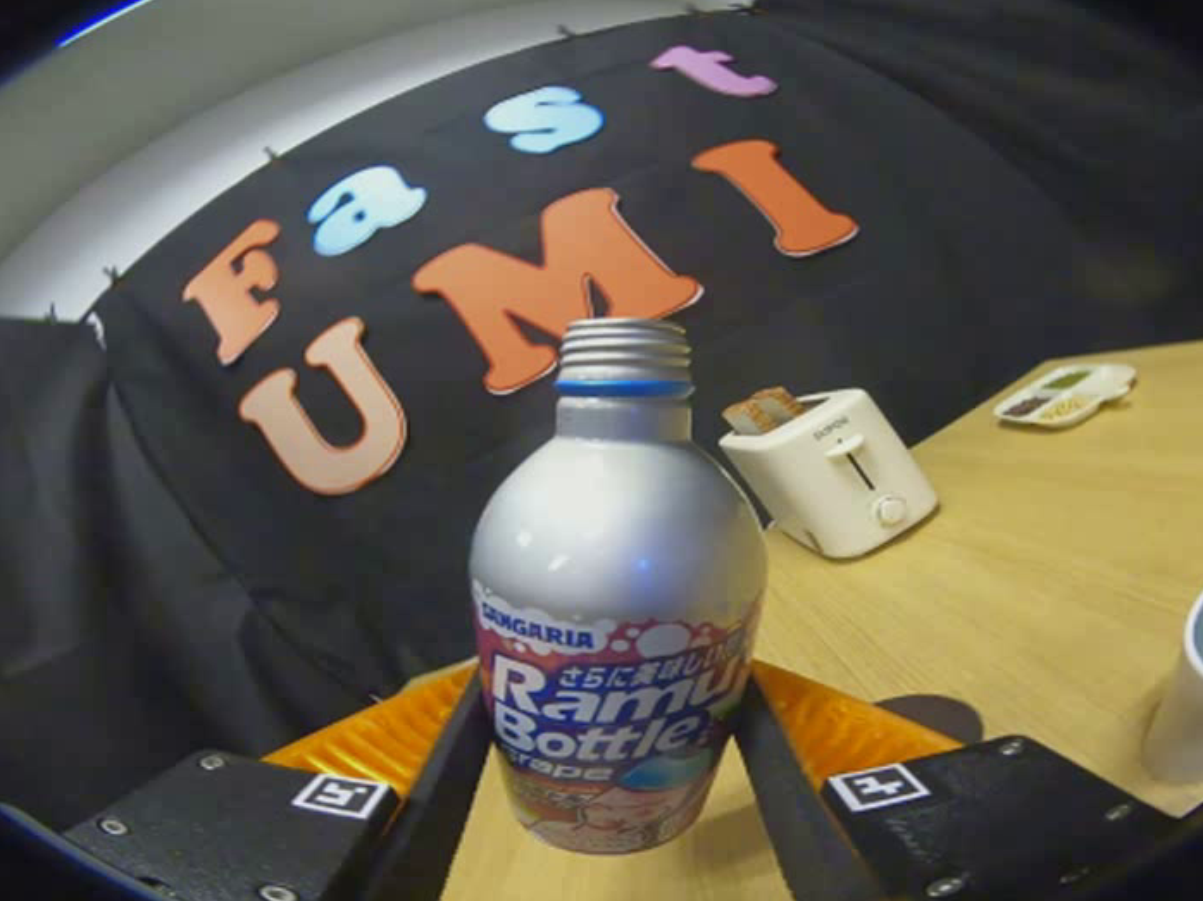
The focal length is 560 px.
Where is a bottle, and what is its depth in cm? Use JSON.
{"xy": [617, 555], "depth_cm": 10.2}
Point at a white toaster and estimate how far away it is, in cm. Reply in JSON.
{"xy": [831, 472], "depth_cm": 48.7}
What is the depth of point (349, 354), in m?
0.874
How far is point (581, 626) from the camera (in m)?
0.103
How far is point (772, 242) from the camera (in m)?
0.766
